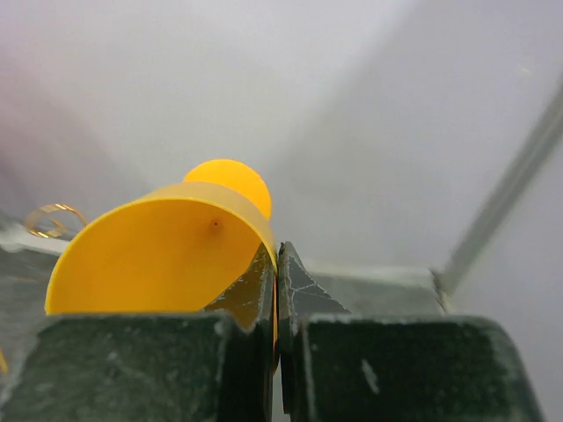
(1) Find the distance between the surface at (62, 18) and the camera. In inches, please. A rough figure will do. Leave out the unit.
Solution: 18
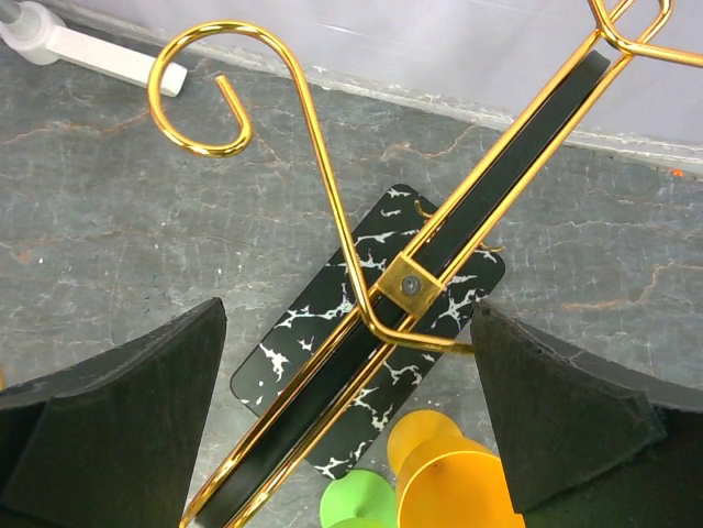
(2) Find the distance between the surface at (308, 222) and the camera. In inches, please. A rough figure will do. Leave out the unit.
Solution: 17
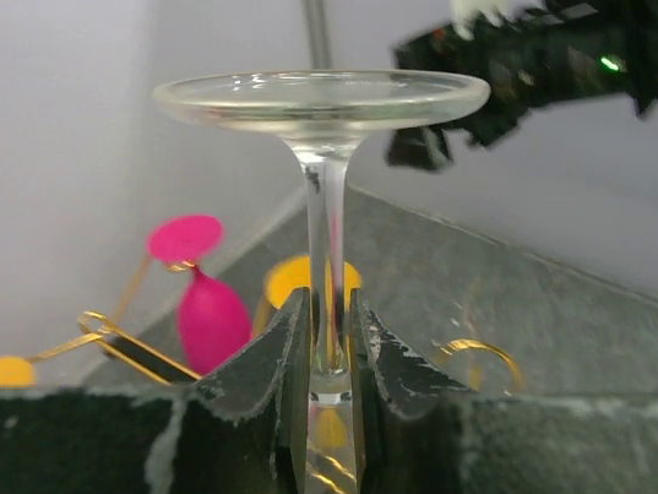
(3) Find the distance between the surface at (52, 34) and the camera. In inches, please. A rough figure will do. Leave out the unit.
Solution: 20
